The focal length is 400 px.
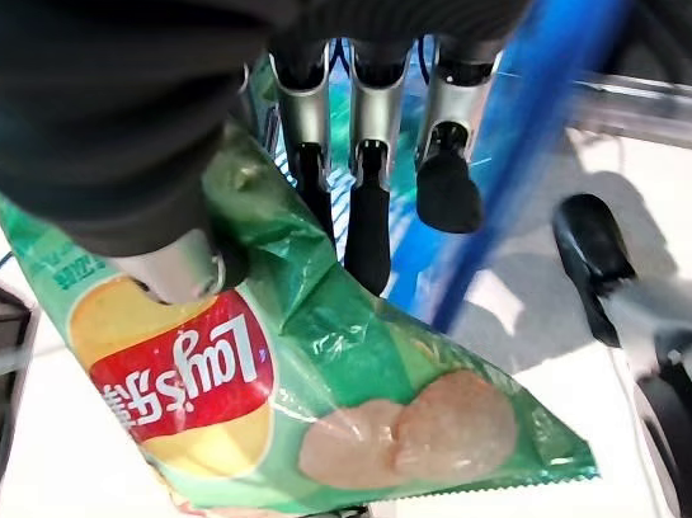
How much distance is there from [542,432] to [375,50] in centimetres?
10.7

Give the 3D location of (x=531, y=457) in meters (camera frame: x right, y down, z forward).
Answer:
(0.045, 0.049, 0.104)

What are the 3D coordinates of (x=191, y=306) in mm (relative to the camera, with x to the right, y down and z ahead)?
(-41, 13, 103)

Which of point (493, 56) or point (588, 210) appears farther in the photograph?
point (588, 210)

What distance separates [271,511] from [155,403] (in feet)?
0.143

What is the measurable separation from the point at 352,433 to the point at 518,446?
41 millimetres

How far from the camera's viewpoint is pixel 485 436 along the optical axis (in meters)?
0.103

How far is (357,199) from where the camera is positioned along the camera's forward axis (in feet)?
0.494

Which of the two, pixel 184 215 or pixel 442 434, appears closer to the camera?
pixel 184 215

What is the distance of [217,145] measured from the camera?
0.067 metres

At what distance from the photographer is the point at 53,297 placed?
0.109 meters

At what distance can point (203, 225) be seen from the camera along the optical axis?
80 millimetres

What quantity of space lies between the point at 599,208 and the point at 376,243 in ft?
1.855

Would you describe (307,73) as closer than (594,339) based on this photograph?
Yes

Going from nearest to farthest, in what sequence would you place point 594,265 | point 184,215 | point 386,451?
point 184,215 < point 386,451 < point 594,265

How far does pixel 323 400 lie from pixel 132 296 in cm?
5.9

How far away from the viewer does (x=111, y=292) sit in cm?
10.6

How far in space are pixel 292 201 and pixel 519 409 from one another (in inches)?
3.13

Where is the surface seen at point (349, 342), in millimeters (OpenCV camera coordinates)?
(1, 21, 102)

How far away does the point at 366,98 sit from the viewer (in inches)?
5.02

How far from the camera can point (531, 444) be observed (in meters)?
0.105

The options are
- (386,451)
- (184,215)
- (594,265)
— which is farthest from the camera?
(594,265)

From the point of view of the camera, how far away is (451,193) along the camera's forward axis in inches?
5.04
